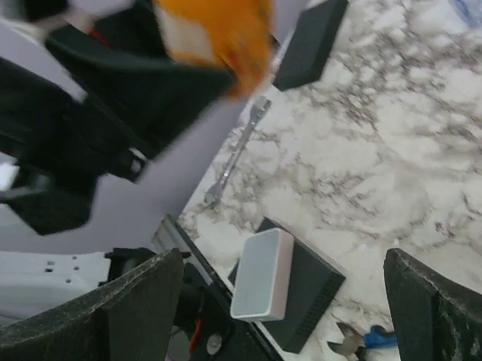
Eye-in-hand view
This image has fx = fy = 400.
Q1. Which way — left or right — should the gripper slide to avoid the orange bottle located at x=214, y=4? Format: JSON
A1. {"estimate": "right"}

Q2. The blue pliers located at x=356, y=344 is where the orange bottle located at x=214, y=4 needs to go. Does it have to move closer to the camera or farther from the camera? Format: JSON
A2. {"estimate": "farther"}

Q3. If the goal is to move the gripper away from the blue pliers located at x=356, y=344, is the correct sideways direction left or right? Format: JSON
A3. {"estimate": "left"}

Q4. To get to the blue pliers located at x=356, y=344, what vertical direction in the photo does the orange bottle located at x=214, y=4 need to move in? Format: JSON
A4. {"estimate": "down"}

